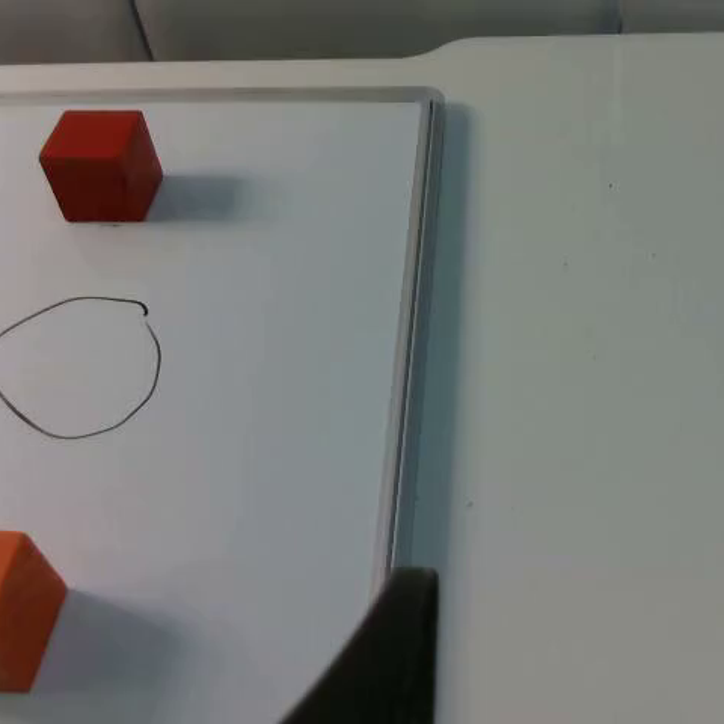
Set the gripper width for the red cube at (98, 157): how wide is it? Measure in meters. Round it. Number only.
0.07
The red cube at (98, 157) — depth? Measure in meters. Round it. Number only.
0.54
How far does the camera sit from the board at (214, 531)? Measure in meters. Round it. Number only.
0.43
